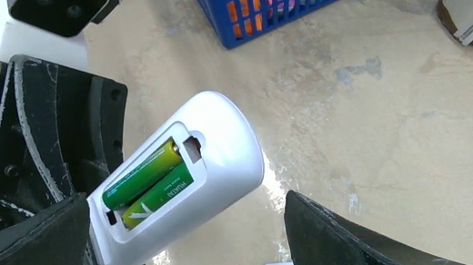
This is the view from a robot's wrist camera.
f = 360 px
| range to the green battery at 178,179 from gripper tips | 11 mm |
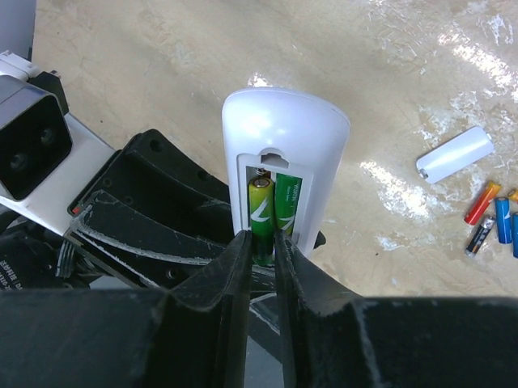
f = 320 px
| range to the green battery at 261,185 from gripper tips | 31 mm |
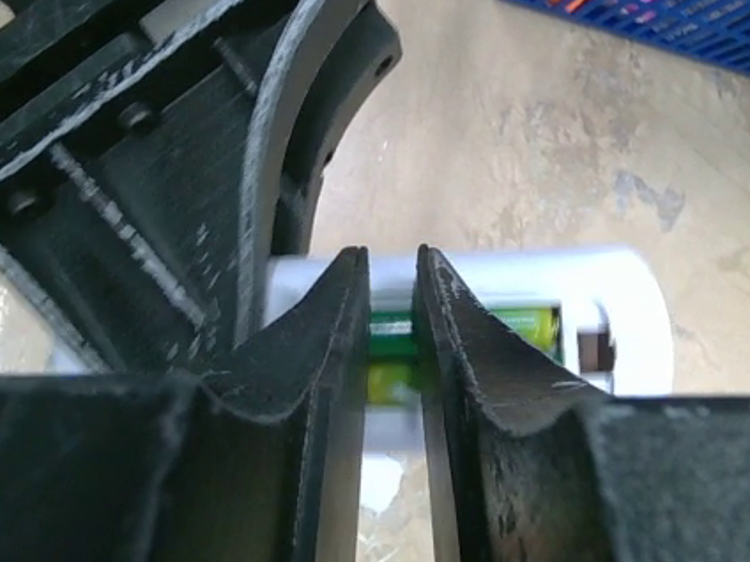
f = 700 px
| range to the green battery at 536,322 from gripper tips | 32 mm |
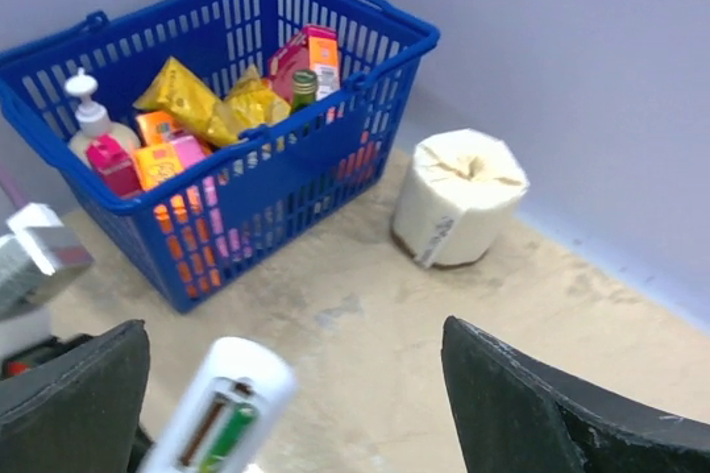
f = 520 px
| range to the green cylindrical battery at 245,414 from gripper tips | 105 mm |
